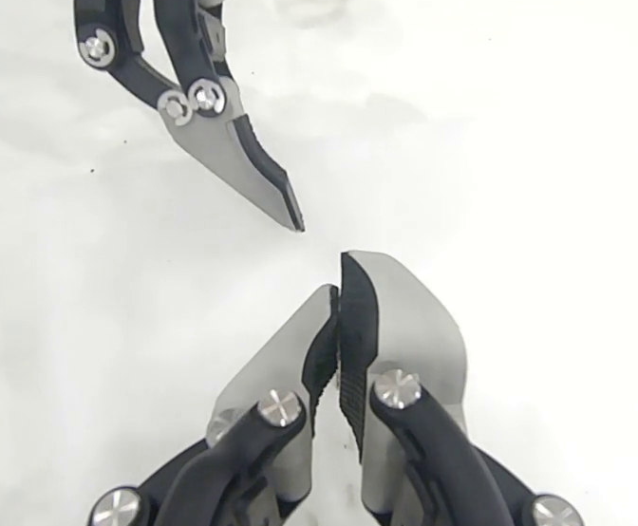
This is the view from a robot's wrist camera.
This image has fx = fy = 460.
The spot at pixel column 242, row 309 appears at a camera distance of 7.1in.
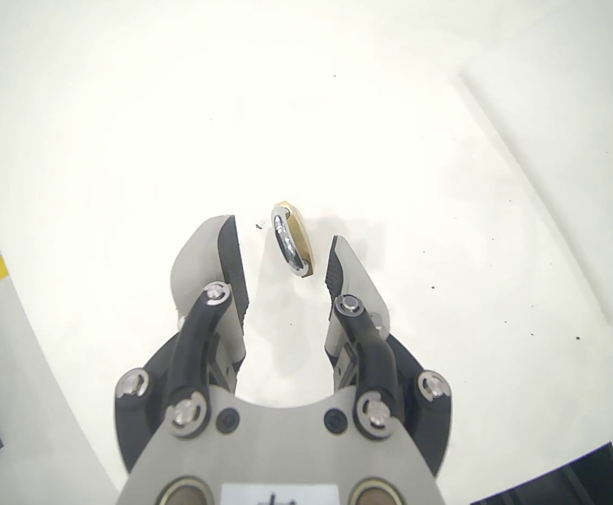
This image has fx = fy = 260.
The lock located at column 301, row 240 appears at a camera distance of 5.8in.
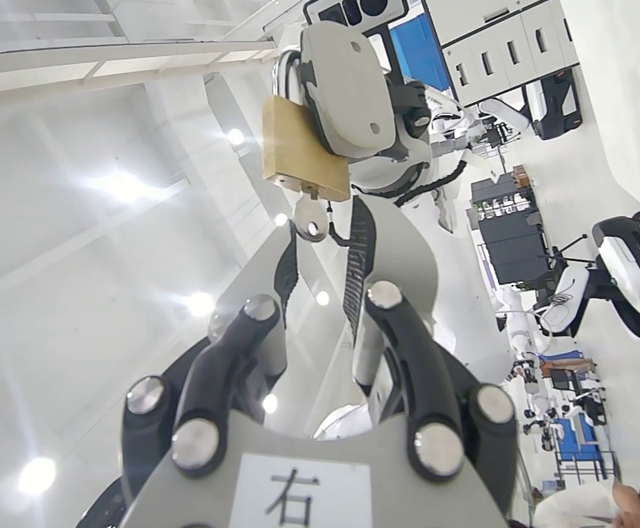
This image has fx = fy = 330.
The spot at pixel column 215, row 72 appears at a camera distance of 165.7in.
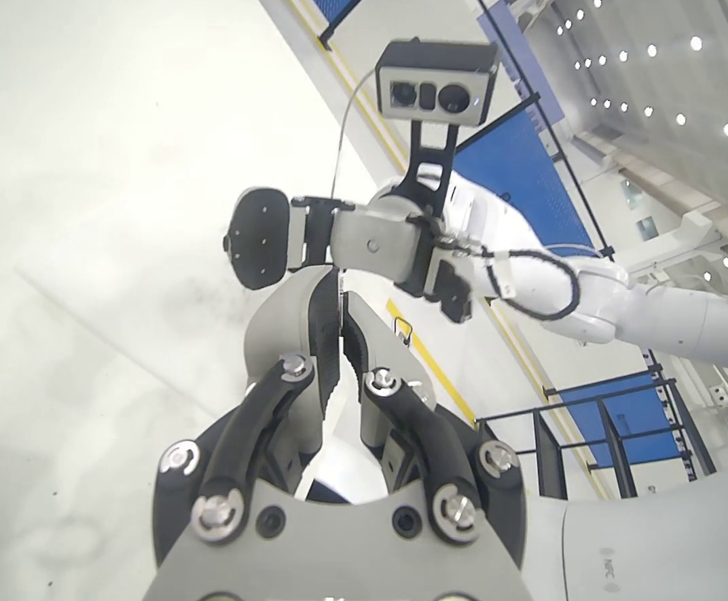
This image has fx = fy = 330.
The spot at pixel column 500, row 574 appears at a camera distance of 2.5in.
